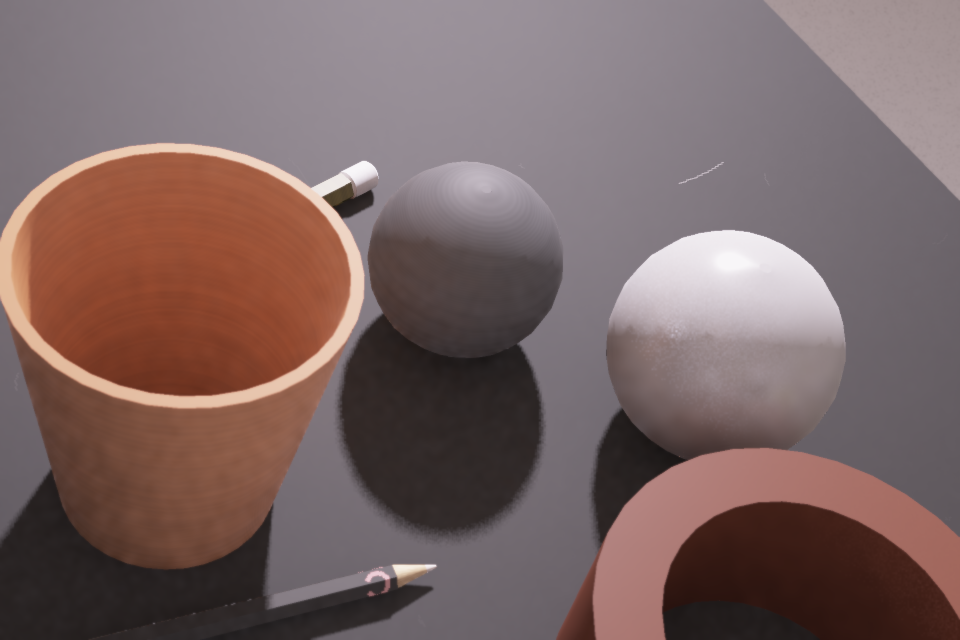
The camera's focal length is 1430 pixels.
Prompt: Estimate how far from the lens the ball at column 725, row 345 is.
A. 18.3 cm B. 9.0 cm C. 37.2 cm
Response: C

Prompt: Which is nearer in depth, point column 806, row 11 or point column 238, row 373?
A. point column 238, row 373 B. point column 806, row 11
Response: A

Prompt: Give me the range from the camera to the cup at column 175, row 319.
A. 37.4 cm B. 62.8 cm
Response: A

